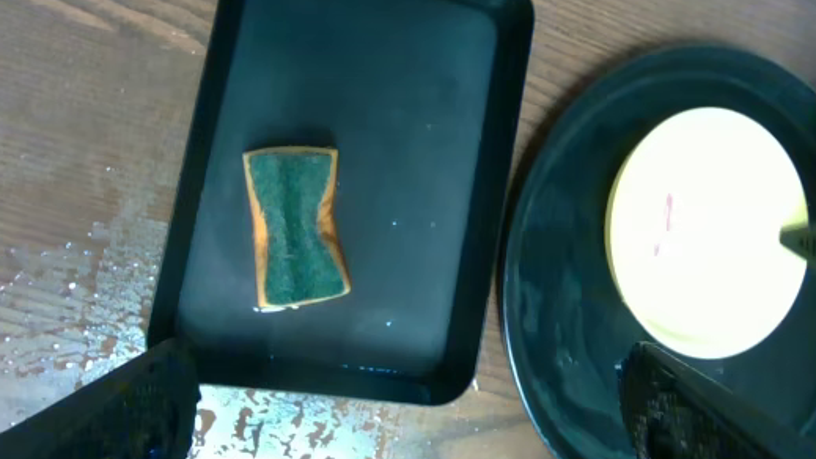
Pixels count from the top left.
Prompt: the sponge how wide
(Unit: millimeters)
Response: about 47 millimeters

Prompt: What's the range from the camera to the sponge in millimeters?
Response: about 293 millimeters

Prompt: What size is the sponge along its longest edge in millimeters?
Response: about 91 millimeters

